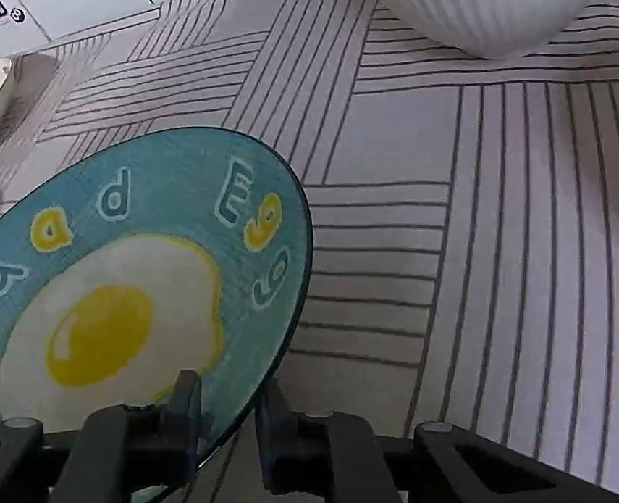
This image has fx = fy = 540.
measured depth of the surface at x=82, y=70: 42.3 cm.
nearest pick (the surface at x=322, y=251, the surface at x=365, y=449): The surface at x=365, y=449.
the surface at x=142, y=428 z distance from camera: 9.2 cm.
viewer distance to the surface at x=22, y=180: 34.9 cm.
